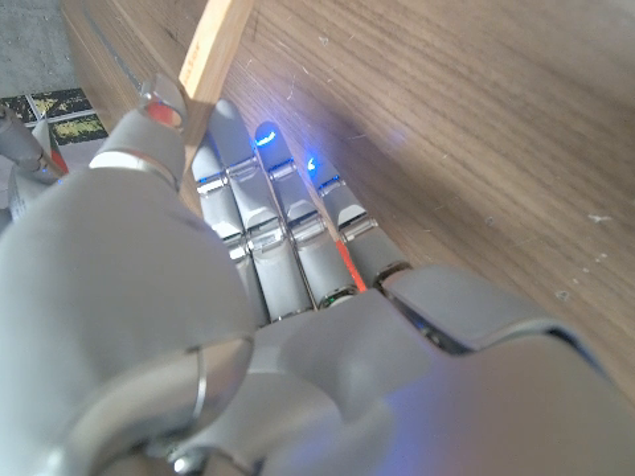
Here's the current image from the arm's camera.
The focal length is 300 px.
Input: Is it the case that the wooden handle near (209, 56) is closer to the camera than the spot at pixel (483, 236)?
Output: Yes.
